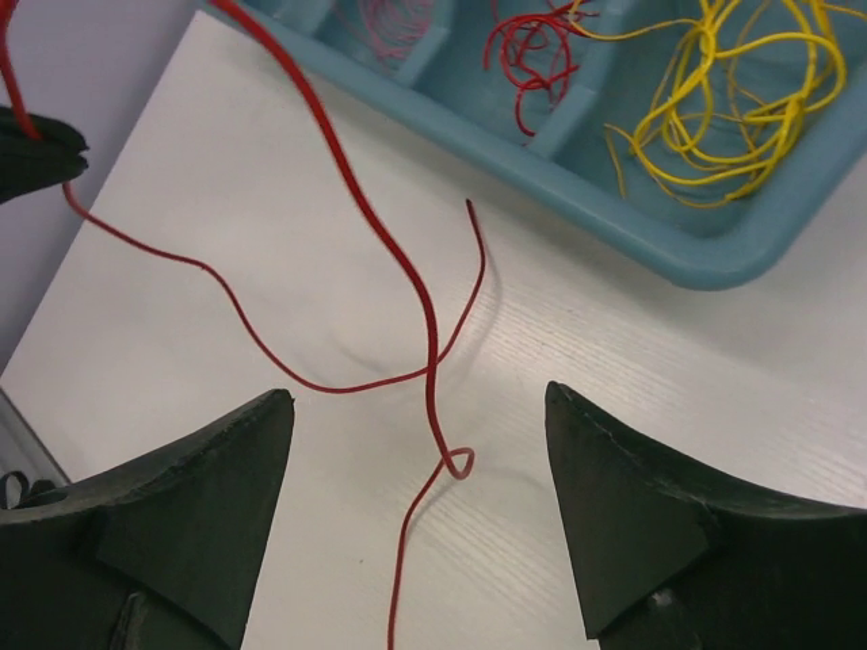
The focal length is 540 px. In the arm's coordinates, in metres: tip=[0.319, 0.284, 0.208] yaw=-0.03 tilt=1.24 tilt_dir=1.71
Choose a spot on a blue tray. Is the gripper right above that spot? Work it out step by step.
Blue tray: pixel (566, 182)
Where the gripper would land: (570, 455)
Gap right in the image ≈ 0.031 m
Gap up in the image ≈ 0.113 m
Image right, in the arm's axes = (cos(yaw), sin(yaw)) = (cos(-0.03), sin(-0.03)) = (1.000, -0.030)
Image up, in the arm's axes = (-sin(yaw), cos(yaw)) = (0.030, 1.000)
Move = gap right × image right + gap up × image up = 0.031 × (1.000, -0.030) + 0.113 × (0.030, 1.000) = (0.034, 0.112) m
Goal = tip + move = (0.319, 0.284) + (0.034, 0.112) = (0.353, 0.396) m
Length of the move = √(0.034² + 0.112²) = 0.117 m
Lined up (within 0.02 m)? 0.117 ≥ 0.02, so no
